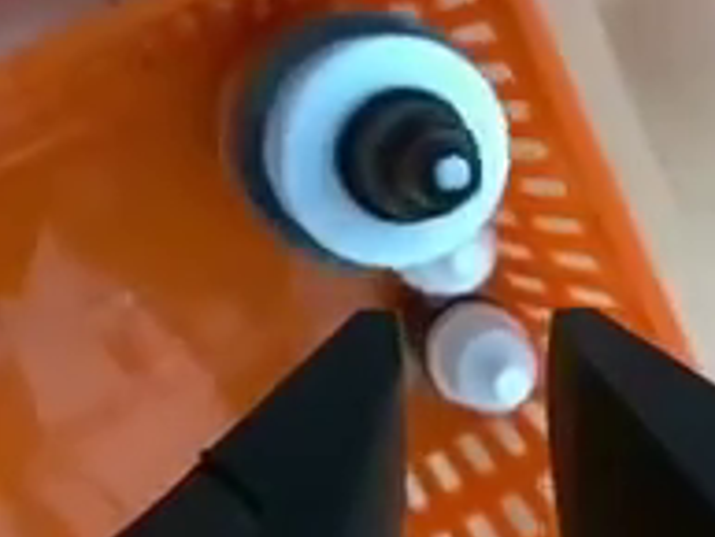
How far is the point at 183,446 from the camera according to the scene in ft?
0.787

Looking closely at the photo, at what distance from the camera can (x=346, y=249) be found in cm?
14.0

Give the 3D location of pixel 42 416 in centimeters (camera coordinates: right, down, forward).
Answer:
(-6.0, 2.8, 23.5)

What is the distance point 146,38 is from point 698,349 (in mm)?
138

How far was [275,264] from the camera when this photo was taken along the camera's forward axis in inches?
9.29

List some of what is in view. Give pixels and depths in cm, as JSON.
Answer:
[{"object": "smaller white-capped bottle", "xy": [483, 368], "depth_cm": 20.6}]

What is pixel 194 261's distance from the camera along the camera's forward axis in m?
0.234

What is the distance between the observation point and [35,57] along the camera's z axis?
0.551ft

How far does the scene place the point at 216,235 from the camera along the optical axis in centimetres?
23.4

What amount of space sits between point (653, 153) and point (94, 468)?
0.420 feet

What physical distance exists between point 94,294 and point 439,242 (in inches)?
4.28

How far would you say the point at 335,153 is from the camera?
0.450 ft

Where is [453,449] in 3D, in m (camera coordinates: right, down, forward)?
(0.019, 0.035, 0.242)

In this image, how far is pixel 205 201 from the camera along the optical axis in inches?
9.13
